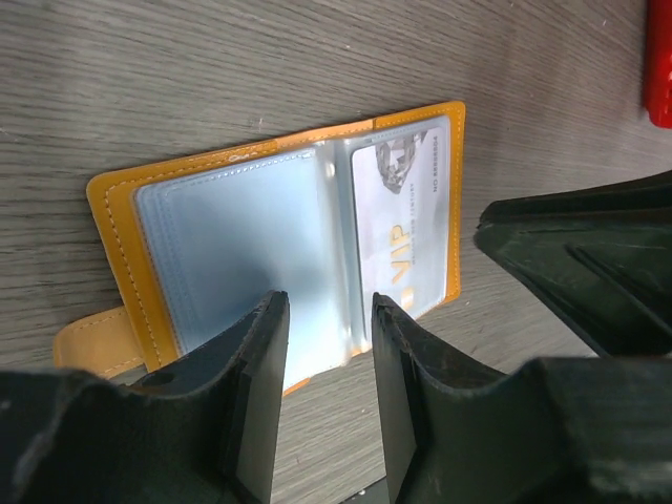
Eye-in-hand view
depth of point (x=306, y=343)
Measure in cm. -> Around 16.6 centimetres
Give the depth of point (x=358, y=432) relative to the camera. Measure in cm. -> Around 21.9 centimetres
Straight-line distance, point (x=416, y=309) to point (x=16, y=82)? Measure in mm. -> Around 172 millimetres
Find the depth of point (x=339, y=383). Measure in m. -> Around 0.198 metres
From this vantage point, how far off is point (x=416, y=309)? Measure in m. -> Around 0.205 metres
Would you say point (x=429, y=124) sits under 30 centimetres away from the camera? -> Yes
